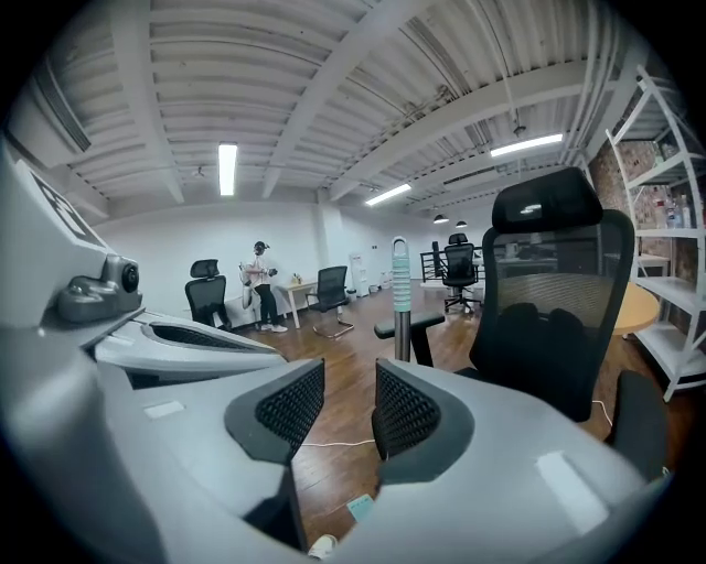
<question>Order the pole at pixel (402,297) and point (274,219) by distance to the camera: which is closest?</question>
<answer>Looks like the pole at pixel (402,297).</answer>
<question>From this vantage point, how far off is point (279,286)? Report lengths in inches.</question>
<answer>It's roughly 120.8in from the lens.</answer>
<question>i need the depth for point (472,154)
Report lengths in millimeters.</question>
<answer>2571mm, roughly.</answer>
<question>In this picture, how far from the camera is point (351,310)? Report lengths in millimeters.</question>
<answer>That's 3377mm.</answer>
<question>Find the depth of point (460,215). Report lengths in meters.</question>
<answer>The camera is 4.743m from point (460,215).</answer>
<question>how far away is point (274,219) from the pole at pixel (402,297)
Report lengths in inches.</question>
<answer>Estimated: 143.6in.</answer>
